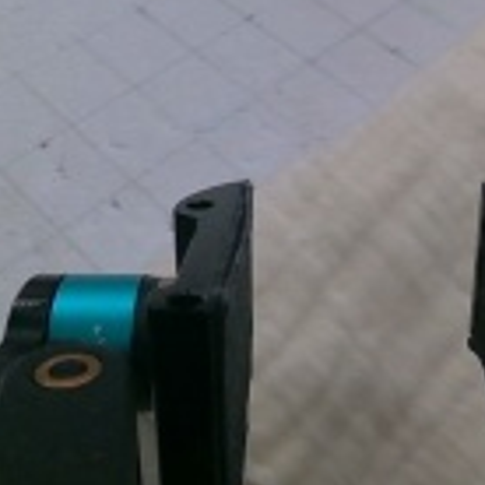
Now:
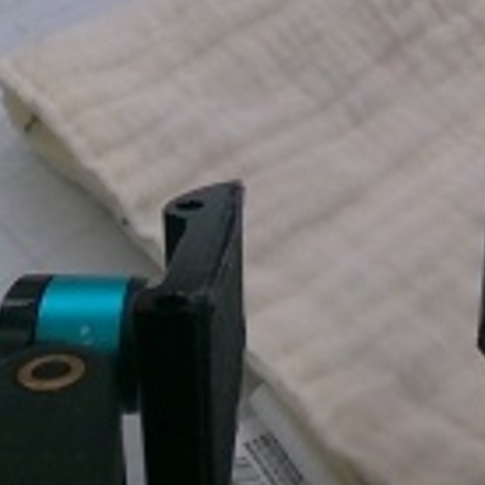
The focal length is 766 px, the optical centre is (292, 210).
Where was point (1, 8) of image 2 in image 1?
out of view
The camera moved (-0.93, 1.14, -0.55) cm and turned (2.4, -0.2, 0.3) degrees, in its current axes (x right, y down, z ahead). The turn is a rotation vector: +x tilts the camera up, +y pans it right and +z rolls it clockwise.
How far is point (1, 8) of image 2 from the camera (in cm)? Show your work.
In image 1: out of view, so can't triangulate
Depth by eye ≈ 21.5 cm
